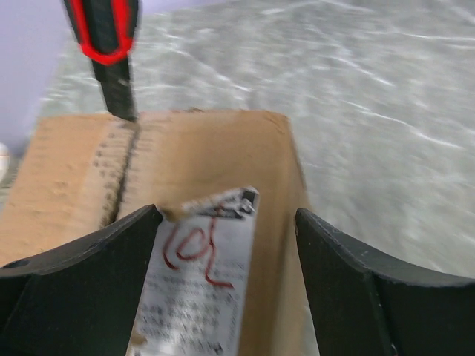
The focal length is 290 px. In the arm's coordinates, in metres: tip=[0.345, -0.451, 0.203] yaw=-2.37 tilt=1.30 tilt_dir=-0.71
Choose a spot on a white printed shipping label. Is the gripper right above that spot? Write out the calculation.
White printed shipping label: at (190, 311)
Where the gripper would land: (225, 214)
Gap right in the picture ≈ -0.013 m
Gap up in the picture ≈ -0.046 m
Picture right, in the arm's axes = (cos(yaw), sin(yaw)) = (cos(-2.37), sin(-2.37)) = (-0.717, -0.697)
Picture up, in the arm's axes = (-sin(yaw), cos(yaw)) = (0.697, -0.717)
Move = gap right · picture right + gap up · picture up = -0.013 · (-0.717, -0.697) + (-0.046) · (0.697, -0.717) = (-0.023, 0.042) m
Goal = tip + move = (0.345, -0.451) + (-0.023, 0.042) = (0.322, -0.409) m
Distance to move = √((-0.023)² + 0.042²) = 0.048 m
Lined up (within 0.02 m)? 0.048 ≥ 0.02, so no
